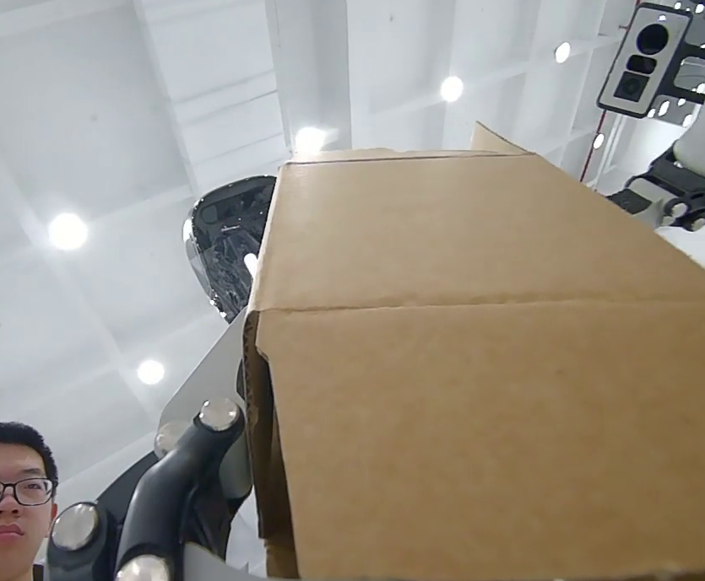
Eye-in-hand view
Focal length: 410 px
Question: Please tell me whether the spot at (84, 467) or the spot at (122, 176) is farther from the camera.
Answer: It's the spot at (84, 467).

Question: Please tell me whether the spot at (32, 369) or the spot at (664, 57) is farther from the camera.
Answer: It's the spot at (32, 369).

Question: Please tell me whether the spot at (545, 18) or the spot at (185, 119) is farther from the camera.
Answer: It's the spot at (545, 18).

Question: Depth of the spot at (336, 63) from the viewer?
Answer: Its depth is about 399 centimetres.

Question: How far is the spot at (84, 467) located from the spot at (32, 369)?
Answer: Roughly 143 centimetres.

